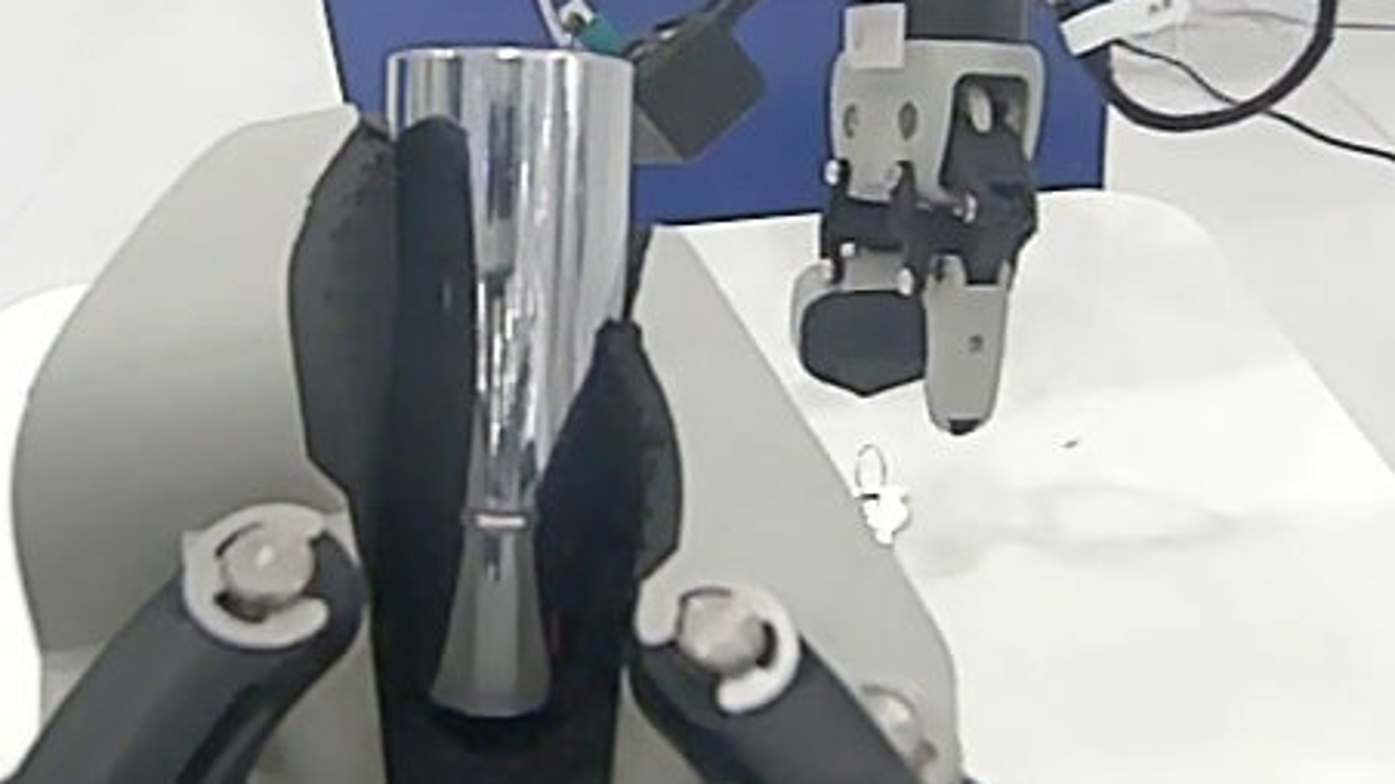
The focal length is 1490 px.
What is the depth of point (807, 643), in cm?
9.1
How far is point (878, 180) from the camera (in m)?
0.468
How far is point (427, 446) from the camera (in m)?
0.114
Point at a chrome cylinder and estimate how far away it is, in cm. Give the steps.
Position in the image: (547, 128)
Edges: (509, 47), (509, 714)
Span in the image = 714 - 47 = 667 px
True span ≈ 5.1 cm
Distance = focal length · true span / span in the image = 1490 · 5.1 / 667 = 11.4 cm
